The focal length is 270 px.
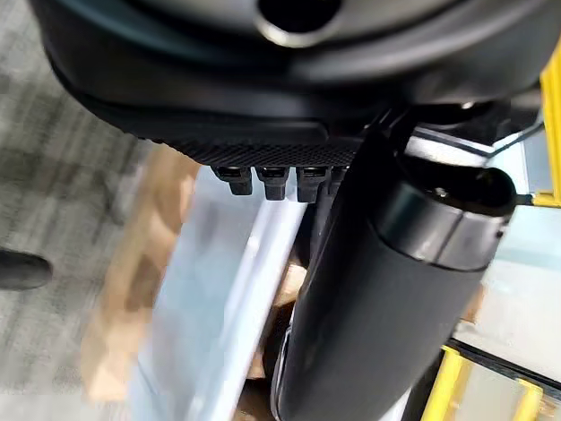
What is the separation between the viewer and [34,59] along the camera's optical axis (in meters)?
0.510

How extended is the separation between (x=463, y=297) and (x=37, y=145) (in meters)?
0.698

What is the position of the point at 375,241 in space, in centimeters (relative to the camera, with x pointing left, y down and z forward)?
(-2.3, 0.7, 6.3)

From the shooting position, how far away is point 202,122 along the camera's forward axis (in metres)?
0.060

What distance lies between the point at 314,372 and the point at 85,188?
655 mm

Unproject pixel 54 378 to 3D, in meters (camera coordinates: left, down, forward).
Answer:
(0.490, 0.365, 0.594)

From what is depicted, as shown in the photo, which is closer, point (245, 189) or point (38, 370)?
point (245, 189)

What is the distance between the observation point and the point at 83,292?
0.610 meters

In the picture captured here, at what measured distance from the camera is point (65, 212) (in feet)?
1.874

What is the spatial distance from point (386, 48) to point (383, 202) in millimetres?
30

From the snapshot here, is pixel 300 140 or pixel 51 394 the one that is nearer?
pixel 300 140

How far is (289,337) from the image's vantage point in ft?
0.338

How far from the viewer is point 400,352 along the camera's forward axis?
73 millimetres

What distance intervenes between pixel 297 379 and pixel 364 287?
48 millimetres

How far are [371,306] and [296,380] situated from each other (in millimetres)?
45

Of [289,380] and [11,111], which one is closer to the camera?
[289,380]

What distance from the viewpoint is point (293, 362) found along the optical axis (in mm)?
94

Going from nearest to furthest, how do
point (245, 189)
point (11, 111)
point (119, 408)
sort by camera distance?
point (245, 189) < point (11, 111) < point (119, 408)

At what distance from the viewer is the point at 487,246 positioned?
0.058 meters

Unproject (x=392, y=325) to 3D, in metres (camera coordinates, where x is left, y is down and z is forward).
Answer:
(-0.030, 0.031, 0.069)

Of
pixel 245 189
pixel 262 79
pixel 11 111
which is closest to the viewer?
pixel 262 79

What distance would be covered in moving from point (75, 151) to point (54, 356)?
43.7 cm

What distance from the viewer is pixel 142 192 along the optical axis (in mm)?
627
